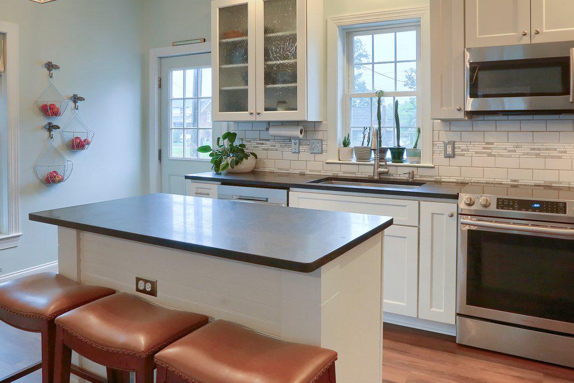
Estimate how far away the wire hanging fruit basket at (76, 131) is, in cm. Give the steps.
Edge pixels: (77, 110), (77, 151)
Real span ≈ 36.5 cm
Apparent span = 151 - 110 = 41 px
Focal length ≈ 480 px
Depth = focal length · real span / apparent span = 480 · 36.5 / 41 = 427.3 cm
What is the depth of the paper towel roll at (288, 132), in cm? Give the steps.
Edge pixels: (268, 130), (304, 132)
Real span ≈ 30.9 cm
Apparent span = √((304 - 268)² + (132 - 130)²) = 36 px
Depth = focal length · real span / apparent span = 480 · 30.9 / 36 = 412.0 cm
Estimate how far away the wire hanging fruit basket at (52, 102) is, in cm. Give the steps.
Edge pixels: (49, 79), (53, 119)
Real span ≈ 34.4 cm
Apparent span = √((53 - 49)² + (119 - 79)²) = 40 px
Depth = focal length · real span / apparent span = 480 · 34.4 / 40 = 412.8 cm
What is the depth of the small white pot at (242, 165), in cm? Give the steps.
Edge pixels: (228, 172), (255, 156)
Real span ≈ 27.3 cm
Apparent span = √((255 - 228)² + (172 - 156)²) = 31 px
Depth = focal length · real span / apparent span = 480 · 27.3 / 31 = 422.7 cm
